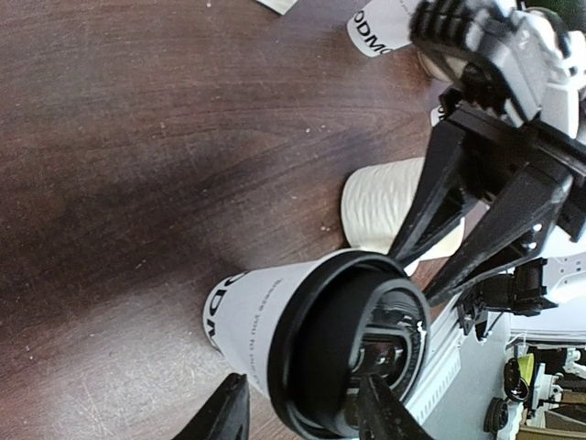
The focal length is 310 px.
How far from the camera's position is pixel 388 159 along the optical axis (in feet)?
1.148

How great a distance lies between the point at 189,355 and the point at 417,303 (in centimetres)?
14.9

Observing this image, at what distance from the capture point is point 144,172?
181mm

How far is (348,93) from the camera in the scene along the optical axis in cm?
31.8

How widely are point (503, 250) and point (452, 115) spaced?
7.5cm

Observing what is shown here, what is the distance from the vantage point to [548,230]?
11.4 centimetres

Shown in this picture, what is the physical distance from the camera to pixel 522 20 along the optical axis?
57mm

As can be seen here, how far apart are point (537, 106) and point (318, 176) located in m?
0.206

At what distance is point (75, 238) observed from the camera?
0.150 metres

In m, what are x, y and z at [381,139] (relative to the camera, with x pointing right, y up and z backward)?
(0.094, 0.105, -0.344)

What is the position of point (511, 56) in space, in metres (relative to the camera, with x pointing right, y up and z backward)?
(0.056, 0.046, -0.060)

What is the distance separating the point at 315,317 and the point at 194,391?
13.6cm

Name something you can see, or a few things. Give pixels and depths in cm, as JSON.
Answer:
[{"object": "lid", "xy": [353, 352], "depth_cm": 9.6}]

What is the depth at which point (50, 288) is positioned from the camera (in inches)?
5.39

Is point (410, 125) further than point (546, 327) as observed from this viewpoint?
No

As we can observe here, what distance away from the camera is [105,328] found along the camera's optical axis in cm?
15.5

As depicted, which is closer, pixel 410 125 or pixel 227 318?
pixel 227 318

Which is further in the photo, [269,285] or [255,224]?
[255,224]
